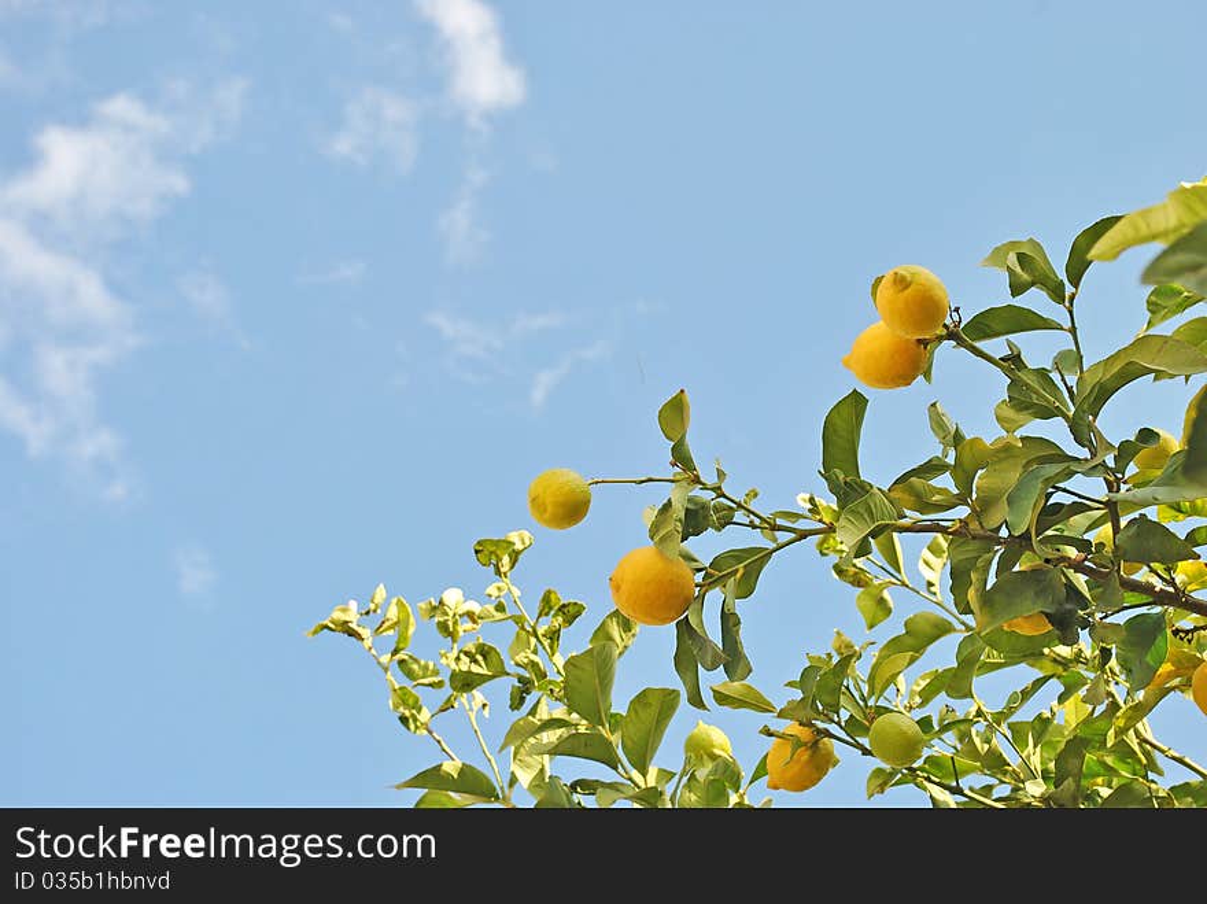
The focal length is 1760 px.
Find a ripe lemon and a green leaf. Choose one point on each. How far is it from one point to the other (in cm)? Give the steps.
Ripe lemon: at (652, 586), depth ~ 141.2 cm
Green leaf: at (1006, 323), depth ~ 146.2 cm
Gap in the image plane ~ 36.6 cm
Depth gap = 146.2 - 141.2 = 5.0 cm
Straight-line distance = sqrt(gap in the image plane**2 + depth gap**2) = sqrt(36.6**2 + 5.0**2) = 36.9 cm
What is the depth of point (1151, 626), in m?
1.400
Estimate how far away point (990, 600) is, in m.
1.371
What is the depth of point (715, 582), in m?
1.470
